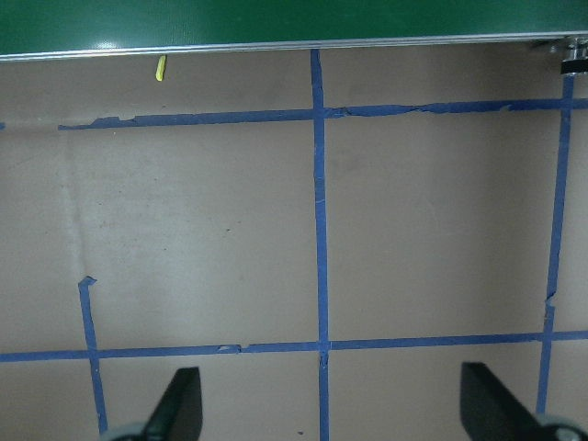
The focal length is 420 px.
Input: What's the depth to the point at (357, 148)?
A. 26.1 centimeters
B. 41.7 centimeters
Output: B.
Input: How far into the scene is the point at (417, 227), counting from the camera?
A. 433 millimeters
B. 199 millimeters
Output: A.
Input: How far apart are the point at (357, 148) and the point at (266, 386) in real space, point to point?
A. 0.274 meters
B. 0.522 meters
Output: A.
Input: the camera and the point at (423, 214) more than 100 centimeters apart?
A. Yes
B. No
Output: B.
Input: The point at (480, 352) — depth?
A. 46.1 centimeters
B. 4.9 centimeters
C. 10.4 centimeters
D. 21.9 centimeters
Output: A.
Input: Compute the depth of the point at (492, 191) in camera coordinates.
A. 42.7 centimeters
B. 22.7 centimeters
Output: A.
